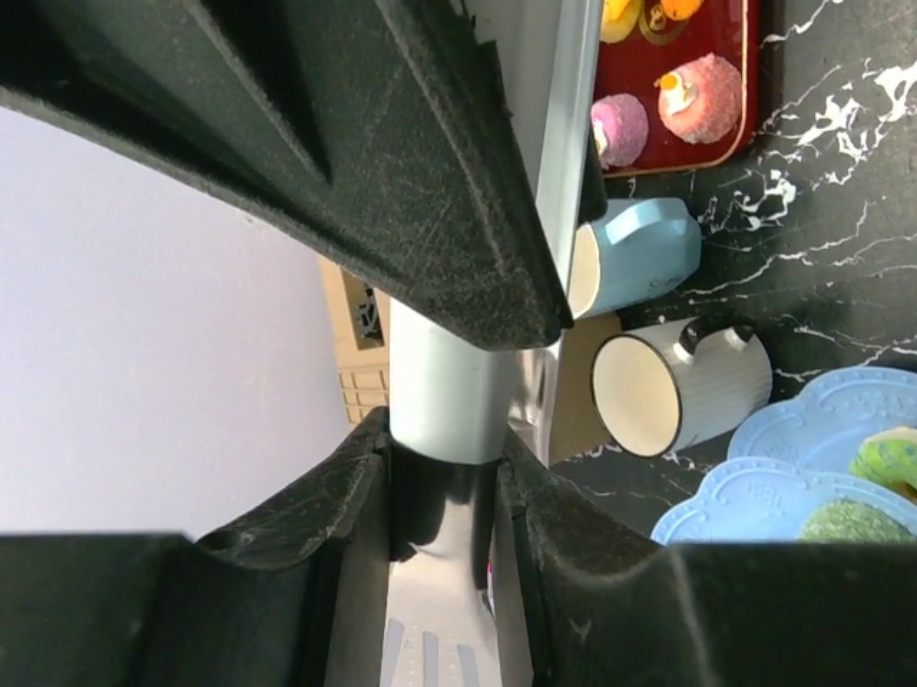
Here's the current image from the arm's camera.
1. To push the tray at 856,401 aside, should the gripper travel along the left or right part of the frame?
right
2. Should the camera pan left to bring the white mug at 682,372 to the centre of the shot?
no
